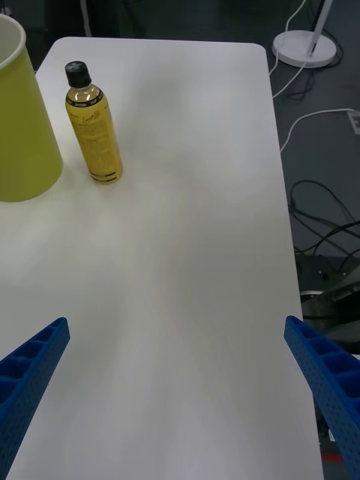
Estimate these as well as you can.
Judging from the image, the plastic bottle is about 19.9 centimeters long.
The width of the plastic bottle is 6.0 centimeters.
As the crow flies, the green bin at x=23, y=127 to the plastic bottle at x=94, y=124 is 10.6 centimeters.
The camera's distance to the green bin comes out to 44.0 centimeters.
